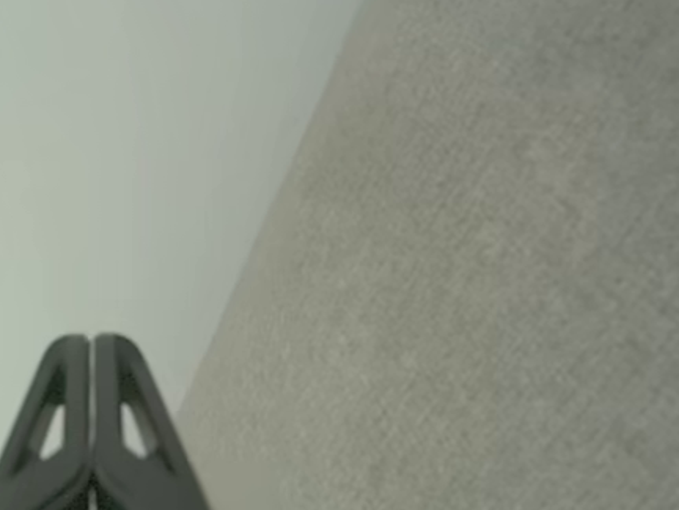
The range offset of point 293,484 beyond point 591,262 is 10.8 centimetres.
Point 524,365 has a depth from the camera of 22.1 centimetres.
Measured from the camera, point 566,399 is 20.6 centimetres away.
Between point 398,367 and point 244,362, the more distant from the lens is point 244,362.
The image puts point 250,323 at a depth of 41.1 centimetres.
